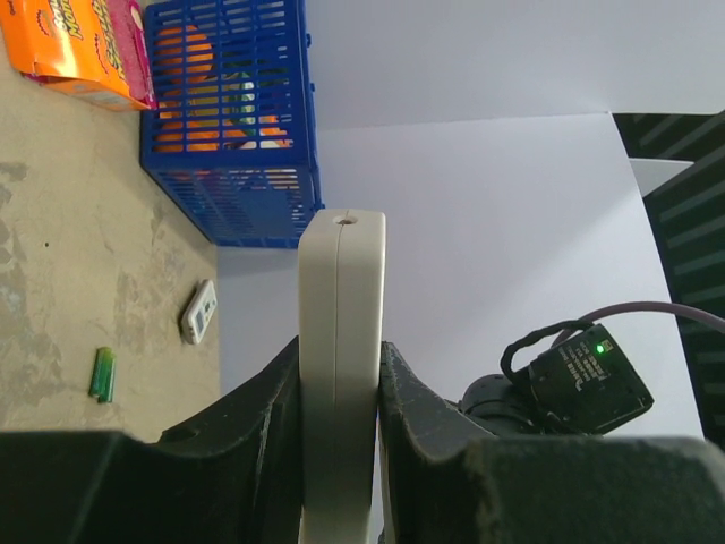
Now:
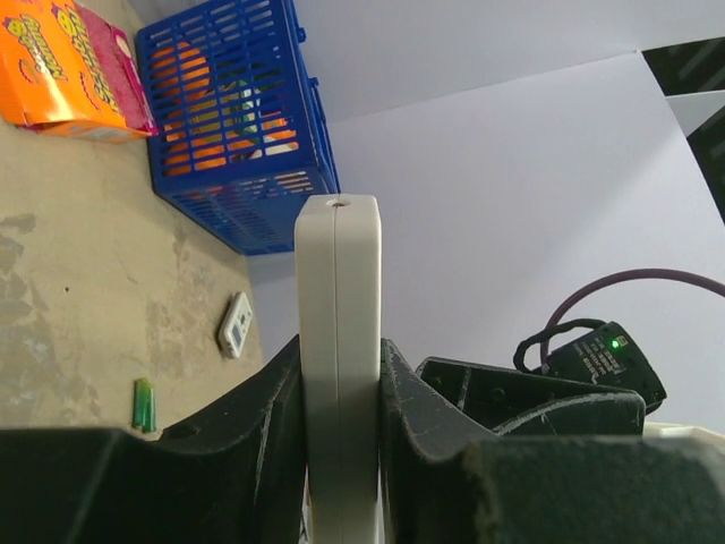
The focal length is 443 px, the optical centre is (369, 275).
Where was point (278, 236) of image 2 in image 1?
[254, 230]
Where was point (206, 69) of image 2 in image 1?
[210, 56]
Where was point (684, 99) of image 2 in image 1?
[644, 163]
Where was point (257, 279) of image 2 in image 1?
[225, 270]
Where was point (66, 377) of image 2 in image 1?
[33, 332]
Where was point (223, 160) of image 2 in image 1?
[215, 146]
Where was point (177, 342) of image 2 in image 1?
[142, 318]
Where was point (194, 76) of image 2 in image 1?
[198, 60]
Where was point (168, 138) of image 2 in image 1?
[161, 115]
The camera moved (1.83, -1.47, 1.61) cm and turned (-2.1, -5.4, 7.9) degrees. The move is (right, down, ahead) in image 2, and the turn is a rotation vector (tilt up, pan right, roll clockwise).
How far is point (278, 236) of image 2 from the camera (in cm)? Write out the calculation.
In image 1: (254, 230)
Lens distortion: small
Without the rotation = (254, 230) rotated by (2.1, 5.4, -7.9) degrees = (291, 228)
Disparity in x = 291 − 278 = 13 px
Pixels from centre = 291 − 369 = -78 px
Depth = (focal length × move right − pixels from centre × move ahead) ÷ disparity = (443 × 1.83 − (-78) × 1.61) ÷ 13 = (810.69 − (-125.58)) ÷ 13 = 936.27 ÷ 13 = 72.0 cm
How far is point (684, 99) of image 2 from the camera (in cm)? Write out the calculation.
In image 1: (644, 163)
Lens distortion: small
Without the rotation = (644, 163) rotated by (2.1, 5.4, -7.9) degrees = (688, 95)
Disparity in x = 688 − 684 = 4 px, too small to triangulate
Depth by eye ≈ 97.2 cm
